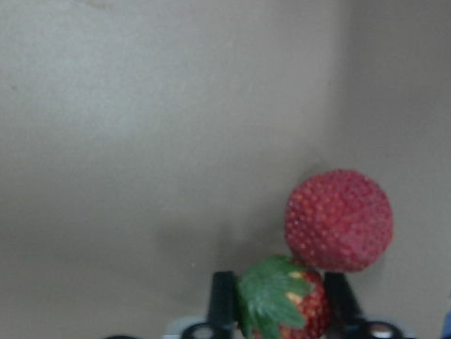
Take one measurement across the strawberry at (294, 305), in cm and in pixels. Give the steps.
Actual size ≈ 2.7 cm
Edge pixels: (239, 305), (328, 305)
Size in pixels = 328 − 239 = 89 px
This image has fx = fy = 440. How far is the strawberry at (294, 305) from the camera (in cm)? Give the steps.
Depth = focal length × actual size / size in pixels = 440 × 2.7 / 89 = 13.3 cm
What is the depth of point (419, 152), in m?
0.147
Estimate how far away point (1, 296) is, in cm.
15.2
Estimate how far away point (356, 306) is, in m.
0.129
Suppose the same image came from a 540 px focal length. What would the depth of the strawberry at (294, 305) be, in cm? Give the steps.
Depth = focal length × actual size / size in pixels = 540 × 2.7 / 89 = 16.4 cm
